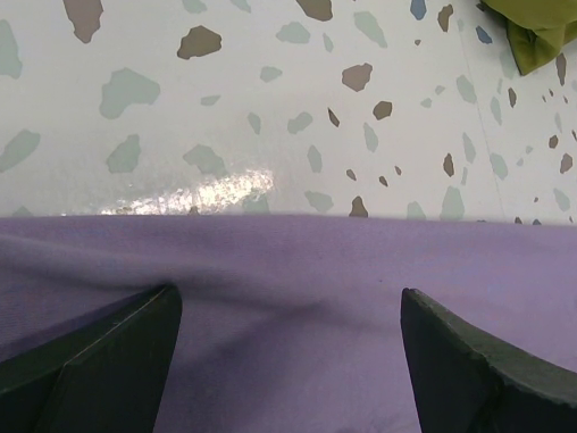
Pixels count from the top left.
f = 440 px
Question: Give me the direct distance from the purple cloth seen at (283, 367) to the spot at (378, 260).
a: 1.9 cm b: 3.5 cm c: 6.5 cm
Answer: c

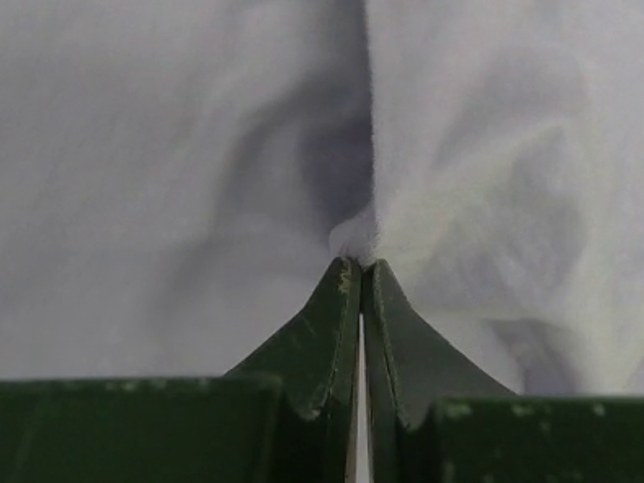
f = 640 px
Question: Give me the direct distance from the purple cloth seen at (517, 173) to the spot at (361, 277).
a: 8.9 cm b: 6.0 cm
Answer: a

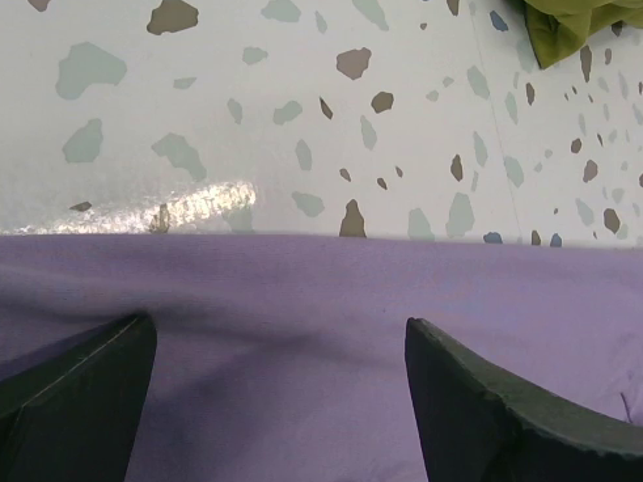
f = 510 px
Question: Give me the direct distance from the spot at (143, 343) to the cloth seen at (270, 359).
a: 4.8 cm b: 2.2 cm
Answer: a

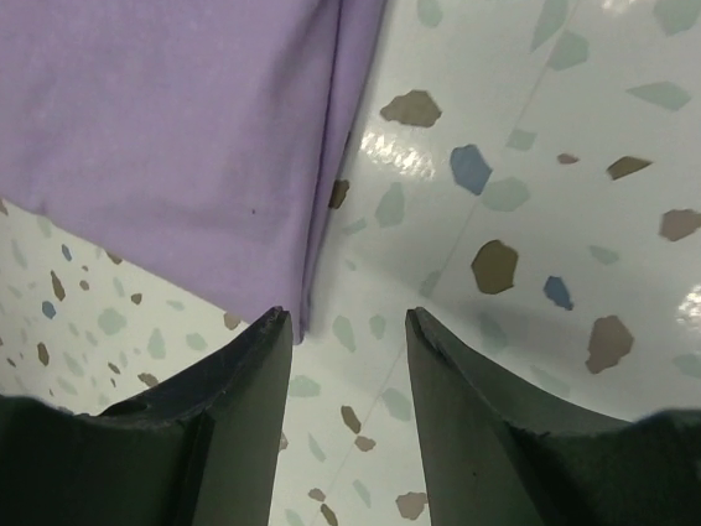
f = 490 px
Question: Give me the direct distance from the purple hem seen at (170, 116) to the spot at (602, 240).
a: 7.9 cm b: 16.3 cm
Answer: b

